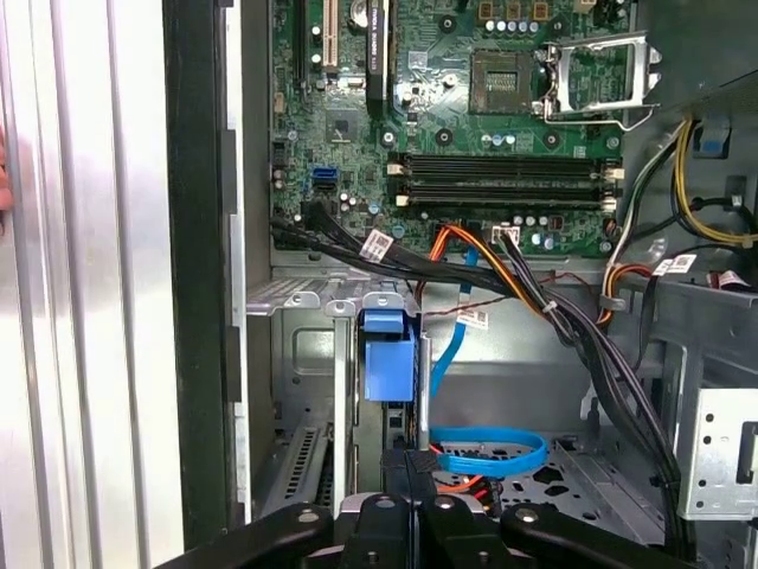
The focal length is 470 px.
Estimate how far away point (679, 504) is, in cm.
21.2
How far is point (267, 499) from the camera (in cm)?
26.0
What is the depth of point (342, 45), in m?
0.318
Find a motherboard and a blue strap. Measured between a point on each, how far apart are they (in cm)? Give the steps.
Motherboard: at (409, 125), depth ≈ 32.7 cm
Blue strap: at (458, 465), depth ≈ 20.3 cm
Offset in the image plane ≈ 19.2 cm
Depth offset = 32.7 − 20.3 = 12.4 cm
Straight-line distance = √(offset in the image plane² + depth offset²) = √(19.2² + 12.4²) = 22.9 cm
